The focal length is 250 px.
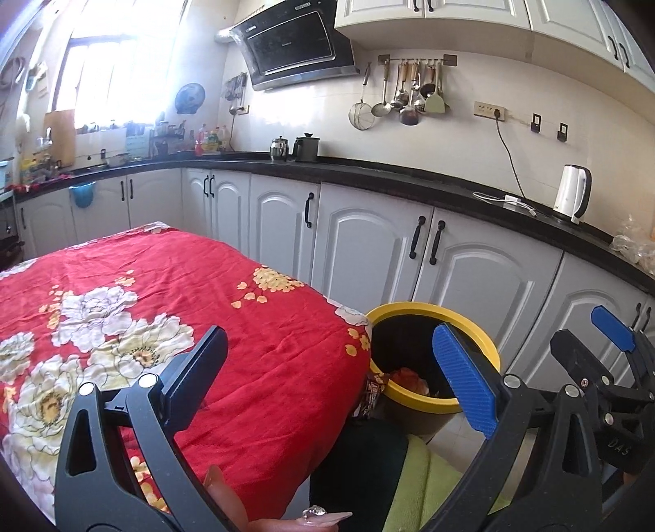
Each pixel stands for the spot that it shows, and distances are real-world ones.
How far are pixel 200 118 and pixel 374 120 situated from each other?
1.639m

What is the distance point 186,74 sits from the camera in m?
1.523

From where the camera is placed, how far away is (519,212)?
0.469 m

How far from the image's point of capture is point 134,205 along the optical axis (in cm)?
124.6

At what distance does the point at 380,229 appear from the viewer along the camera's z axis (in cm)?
74.7

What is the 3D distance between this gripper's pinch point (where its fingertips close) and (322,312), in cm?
22.8

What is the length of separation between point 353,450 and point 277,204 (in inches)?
35.42

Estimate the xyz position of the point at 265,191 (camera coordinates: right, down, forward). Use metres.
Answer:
(-0.256, -0.290, 1.005)

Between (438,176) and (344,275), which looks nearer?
(344,275)

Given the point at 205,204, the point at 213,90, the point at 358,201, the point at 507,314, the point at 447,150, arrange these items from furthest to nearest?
the point at 213,90 > the point at 205,204 > the point at 447,150 > the point at 358,201 > the point at 507,314

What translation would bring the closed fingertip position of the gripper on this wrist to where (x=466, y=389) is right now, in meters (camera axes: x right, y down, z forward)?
(0.052, 0.013, -0.057)

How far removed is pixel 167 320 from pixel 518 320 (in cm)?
79.8

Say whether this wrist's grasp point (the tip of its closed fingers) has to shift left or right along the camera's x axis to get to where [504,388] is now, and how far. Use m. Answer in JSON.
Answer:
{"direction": "right", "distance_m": 0.058}

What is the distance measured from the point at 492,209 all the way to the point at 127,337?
29.62 inches

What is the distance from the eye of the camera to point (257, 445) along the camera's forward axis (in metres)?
0.165

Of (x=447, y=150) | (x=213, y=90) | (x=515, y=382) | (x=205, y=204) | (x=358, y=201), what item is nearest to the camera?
(x=515, y=382)

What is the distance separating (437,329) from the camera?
10.6 cm

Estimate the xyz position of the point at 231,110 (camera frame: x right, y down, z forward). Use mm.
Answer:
(-831, -1308, 1805)

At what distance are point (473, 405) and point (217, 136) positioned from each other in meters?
2.253

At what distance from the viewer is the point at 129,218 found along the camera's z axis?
1238 millimetres

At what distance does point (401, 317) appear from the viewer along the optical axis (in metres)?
0.498

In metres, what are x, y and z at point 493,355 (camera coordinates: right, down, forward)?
(0.299, 0.171, 0.360)

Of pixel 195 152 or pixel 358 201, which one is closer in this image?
pixel 358 201

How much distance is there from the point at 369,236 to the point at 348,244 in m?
0.084

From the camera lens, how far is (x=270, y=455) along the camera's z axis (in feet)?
0.525

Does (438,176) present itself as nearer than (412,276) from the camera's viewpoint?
No

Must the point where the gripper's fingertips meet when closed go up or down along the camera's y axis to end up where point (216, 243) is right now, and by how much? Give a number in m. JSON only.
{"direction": "up", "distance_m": 0.073}
